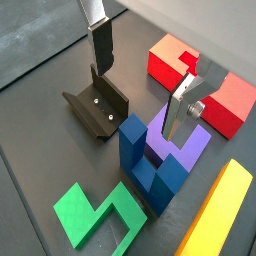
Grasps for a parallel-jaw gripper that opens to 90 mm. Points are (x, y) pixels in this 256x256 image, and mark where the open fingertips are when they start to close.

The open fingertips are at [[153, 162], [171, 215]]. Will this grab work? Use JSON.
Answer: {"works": true}

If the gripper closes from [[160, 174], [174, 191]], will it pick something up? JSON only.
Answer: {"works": false, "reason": "too_narrow"}

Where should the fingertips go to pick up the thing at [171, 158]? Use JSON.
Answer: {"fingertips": [[108, 142], [151, 158]]}

